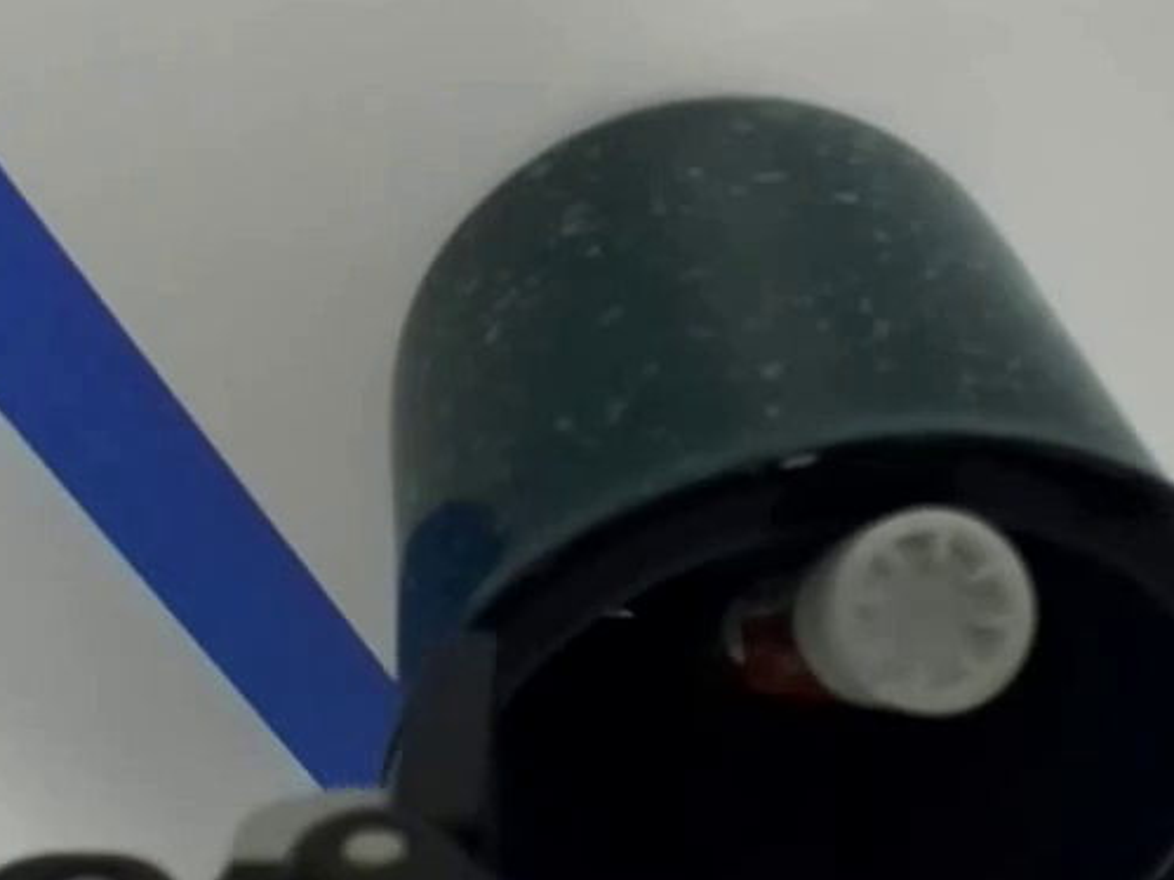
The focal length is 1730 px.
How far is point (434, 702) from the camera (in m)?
0.146
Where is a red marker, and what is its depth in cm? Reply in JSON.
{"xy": [925, 615], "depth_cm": 15.6}
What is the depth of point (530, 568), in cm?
16.7
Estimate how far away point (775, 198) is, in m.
0.204
